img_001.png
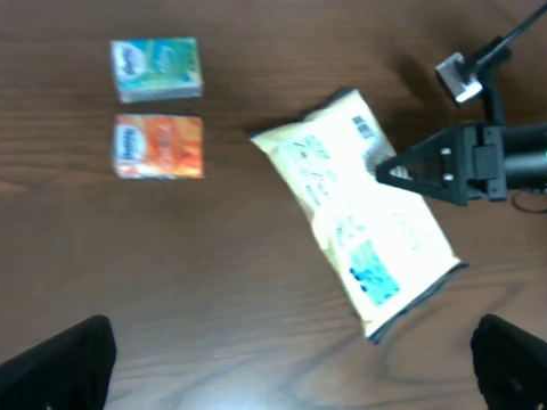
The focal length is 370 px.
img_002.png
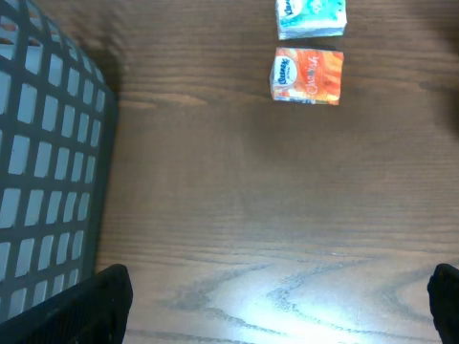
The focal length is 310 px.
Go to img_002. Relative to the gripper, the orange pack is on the right.
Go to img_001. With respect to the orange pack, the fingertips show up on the right side of the frame.
